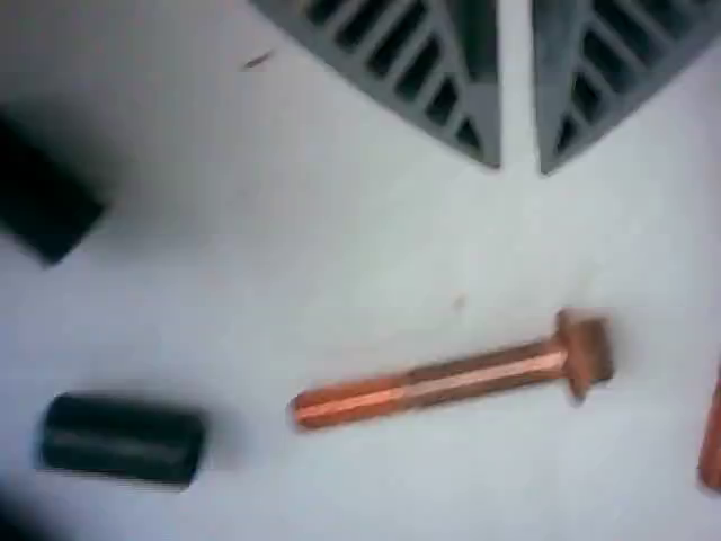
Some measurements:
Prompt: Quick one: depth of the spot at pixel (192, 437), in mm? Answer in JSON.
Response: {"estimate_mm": 203}

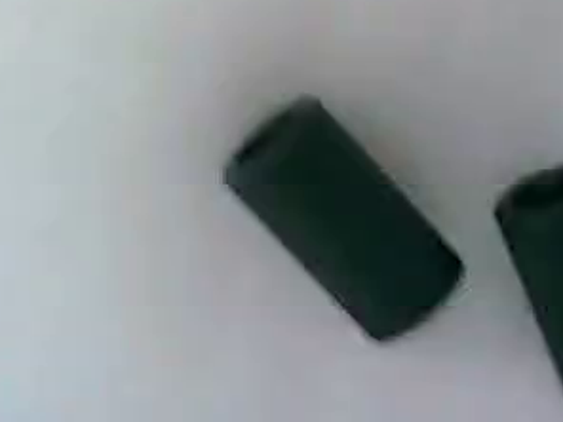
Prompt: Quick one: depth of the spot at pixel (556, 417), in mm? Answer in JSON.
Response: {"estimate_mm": 277}

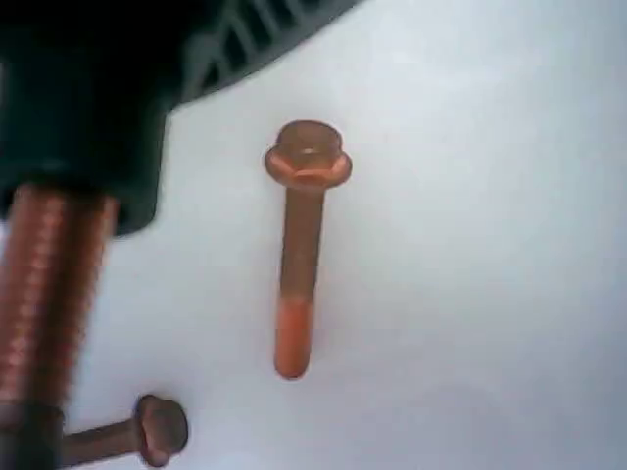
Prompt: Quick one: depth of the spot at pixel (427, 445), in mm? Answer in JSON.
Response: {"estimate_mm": 297}

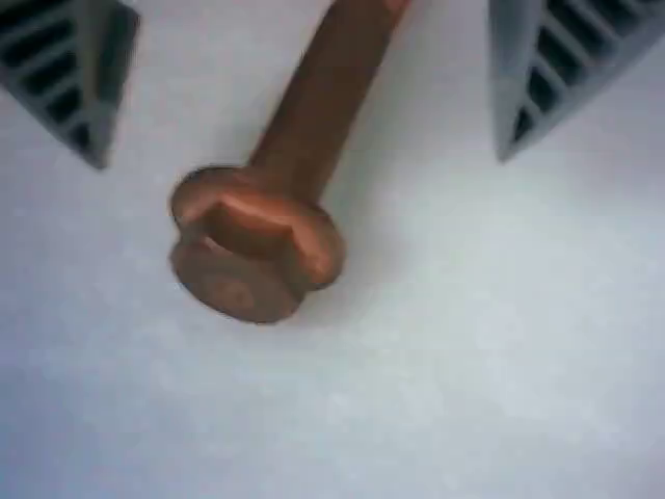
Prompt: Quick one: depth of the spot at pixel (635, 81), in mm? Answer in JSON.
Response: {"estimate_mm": 129}

